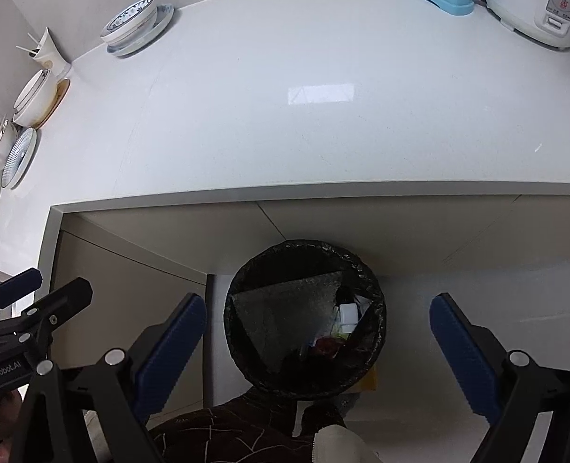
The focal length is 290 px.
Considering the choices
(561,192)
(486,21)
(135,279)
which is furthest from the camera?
(135,279)

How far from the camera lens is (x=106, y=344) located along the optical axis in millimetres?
568

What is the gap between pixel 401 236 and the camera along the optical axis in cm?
51.6

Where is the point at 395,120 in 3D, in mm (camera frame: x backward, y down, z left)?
(-308, -132, -129)

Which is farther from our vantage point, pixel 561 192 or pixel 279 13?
pixel 279 13

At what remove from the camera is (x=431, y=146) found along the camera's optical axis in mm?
287

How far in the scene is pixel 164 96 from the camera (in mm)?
422

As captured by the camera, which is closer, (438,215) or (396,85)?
(396,85)

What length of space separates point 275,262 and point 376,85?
1.157ft

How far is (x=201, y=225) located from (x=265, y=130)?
251 millimetres

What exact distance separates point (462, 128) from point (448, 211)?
0.14 meters

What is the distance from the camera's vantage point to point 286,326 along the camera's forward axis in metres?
0.56

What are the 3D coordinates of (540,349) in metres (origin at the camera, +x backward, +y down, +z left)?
(-0.779, 0.525, -1.046)

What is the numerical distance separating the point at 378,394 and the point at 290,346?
59.2 cm

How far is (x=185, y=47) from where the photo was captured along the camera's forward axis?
1.529 feet

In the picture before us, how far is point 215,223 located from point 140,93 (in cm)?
28.8

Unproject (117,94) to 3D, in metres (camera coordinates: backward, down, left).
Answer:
(-0.475, -0.273, 0.356)

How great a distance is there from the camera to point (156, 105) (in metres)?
0.42

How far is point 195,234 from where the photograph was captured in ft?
1.92

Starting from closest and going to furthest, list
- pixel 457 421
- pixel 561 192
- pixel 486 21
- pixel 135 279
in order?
pixel 561 192 < pixel 486 21 < pixel 135 279 < pixel 457 421

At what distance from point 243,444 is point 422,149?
1.291 feet

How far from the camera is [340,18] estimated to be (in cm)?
39.7

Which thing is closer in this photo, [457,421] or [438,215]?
[438,215]
